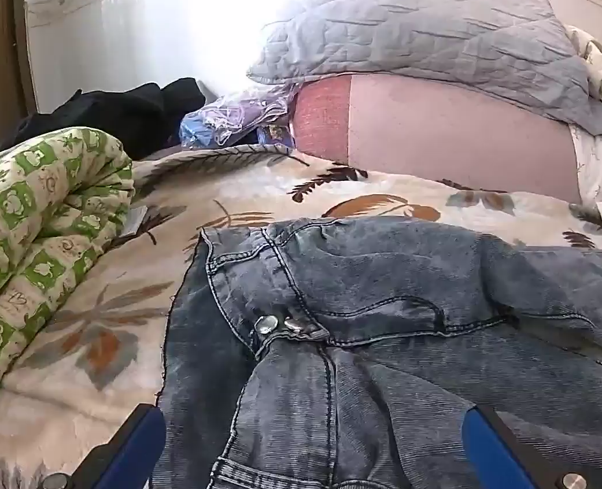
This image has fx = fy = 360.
Prompt: farther from camera: pixel x=471, y=443 than pixel x=441, y=343? Answer in JSON.
Response: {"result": false}

Prompt: Say how far pixel x=471, y=443 is from pixel x=148, y=429. Use millimeters. Answer in JSON.
Response: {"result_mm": 102}

Prompt: In terms of distance from the camera, by what margin does pixel x=424, y=334 exceed pixel x=568, y=460? Use millimeters. Answer in JSON.
Response: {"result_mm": 104}

Prompt: Pixel x=392, y=247 vs pixel x=148, y=429: is the first one nearer the camera? Answer in JSON.
Response: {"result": false}

Prompt: What's the distance to pixel x=110, y=429 from the camera position? Use millimeters. Answer in JSON.
Response: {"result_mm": 185}

Prompt: So how far is pixel x=568, y=460 from pixel x=392, y=247? Use millimeters. Answer in JSON.
Response: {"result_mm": 202}

